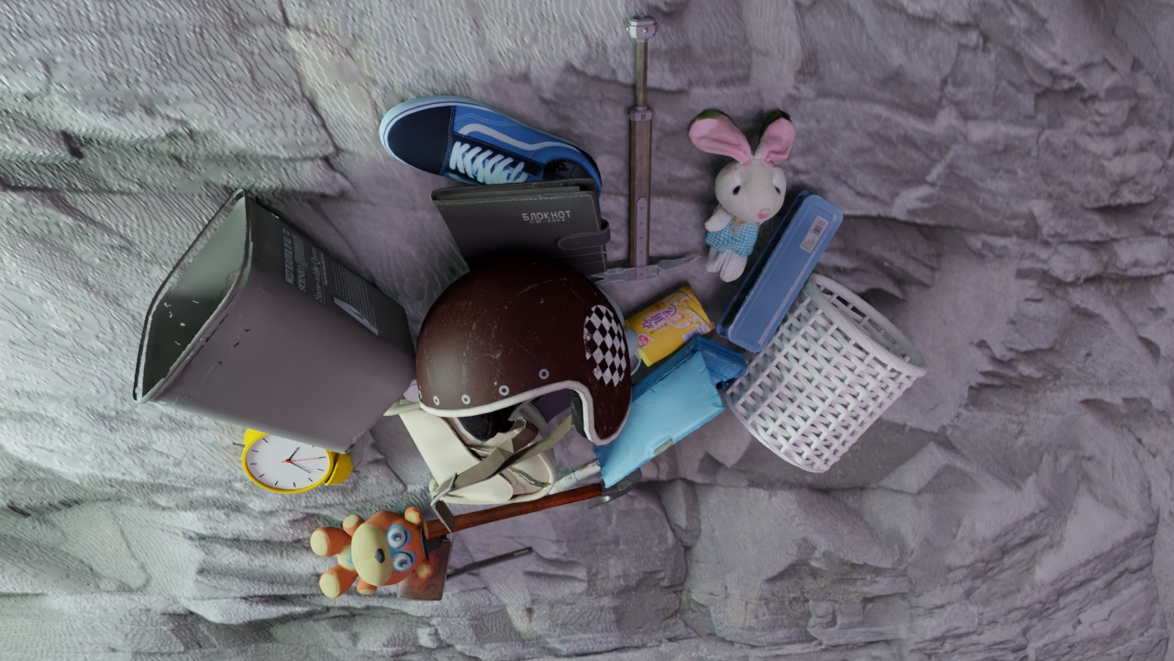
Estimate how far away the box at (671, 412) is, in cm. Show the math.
Edges: (599, 465), (743, 355)
Actual size ≈ 23.6 cm
Apparent size = sqrt((743 - 599)^2 + (465 - 355)^2) = 181 px
Focal length ≈ 840 px
Depth = focal length * actual size / apparent size = 840 * 23.6 / 181 = 109.5 cm
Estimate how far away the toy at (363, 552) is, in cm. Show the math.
Edges: (310, 546), (422, 523)
Actual size ≈ 15.8 cm
Apparent size = sqrt((422 - 310)^2 + (546 - 523)^2) = 114 px
Depth = focal length * actual size / apparent size = 840 * 15.8 / 114 = 116.4 cm
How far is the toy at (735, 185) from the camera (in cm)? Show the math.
Edges: (727, 115), (724, 282)
Actual size ≈ 19.4 cm
Apparent size = sqrt((727 - 724)^2 + (282 - 115)^2) = 167 px
Depth = focal length * actual size / apparent size = 840 * 19.4 / 167 = 97.6 cm
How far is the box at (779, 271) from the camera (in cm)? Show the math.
Edges: (825, 199), (736, 345)
Actual size ≈ 21.4 cm
Apparent size = sqrt((825 - 736)^2 + (345 - 199)^2) = 171 px
Depth = focal length * actual size / apparent size = 840 * 21.4 / 171 = 105.1 cm
